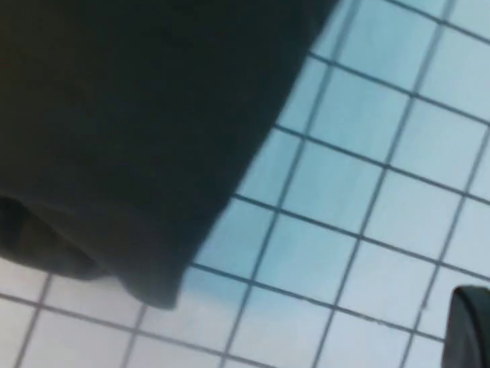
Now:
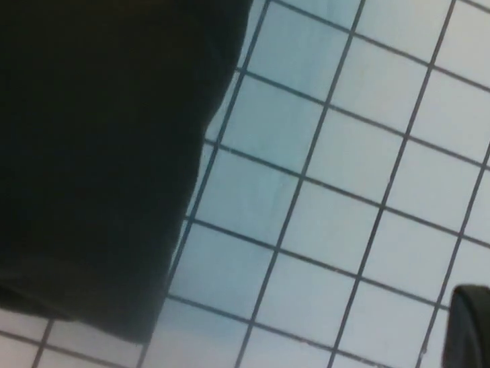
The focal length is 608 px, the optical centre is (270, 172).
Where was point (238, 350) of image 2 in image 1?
[238, 308]
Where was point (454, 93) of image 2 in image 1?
[464, 45]
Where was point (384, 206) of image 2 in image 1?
[388, 166]
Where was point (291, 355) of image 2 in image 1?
[291, 313]
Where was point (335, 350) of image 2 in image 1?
[334, 307]
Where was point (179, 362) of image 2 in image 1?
[178, 322]
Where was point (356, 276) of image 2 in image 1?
[357, 236]
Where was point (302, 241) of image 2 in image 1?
[302, 200]
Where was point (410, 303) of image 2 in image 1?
[410, 261]
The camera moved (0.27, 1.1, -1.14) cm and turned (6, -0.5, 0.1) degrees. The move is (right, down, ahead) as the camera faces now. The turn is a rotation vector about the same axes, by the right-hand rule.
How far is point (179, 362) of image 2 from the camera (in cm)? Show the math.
In image 1: (178, 322)
Lens distortion: small
Corrected for the turn = (178, 322) rotated by (-6, 0.5, -0.1) degrees = (181, 392)
Disparity in y = 392 - 362 = 30 px
Pixels from centre = 392 - 172 = 220 px
Depth = (focal length * move down - pixels from centre * move ahead) / disparity = (608 * 1.1 - 220 * (-1.14)) / 30 = (668.8 - (-250.8)) / 30 = 919.6 / 30 = 30.7 cm
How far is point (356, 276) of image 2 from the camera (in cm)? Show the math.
In image 1: (357, 236)
Lens distortion: small
Corrected for the turn = (357, 236) rotated by (-6, 0.5, -0.1) degrees = (364, 301)
Disparity in y = 301 - 276 = 25 px
Pixels from centre = 301 - 172 = 129 px
Depth = (focal length * move down - pixels from centre * move ahead) / disparity = (608 * 1.1 - 129 * (-1.14)) / 25 = (668.8 - (-147.06)) / 25 = 815.86 / 25 = 32.6 cm
